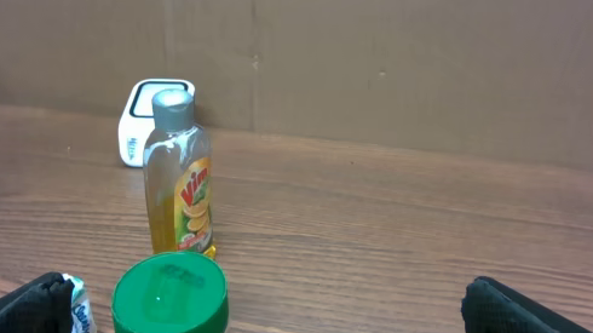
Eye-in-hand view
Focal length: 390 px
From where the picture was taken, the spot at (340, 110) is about 617mm away.
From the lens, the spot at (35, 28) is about 637mm away.
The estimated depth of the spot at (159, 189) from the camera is 298mm.
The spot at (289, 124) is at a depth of 639mm.
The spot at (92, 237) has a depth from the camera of 388mm.
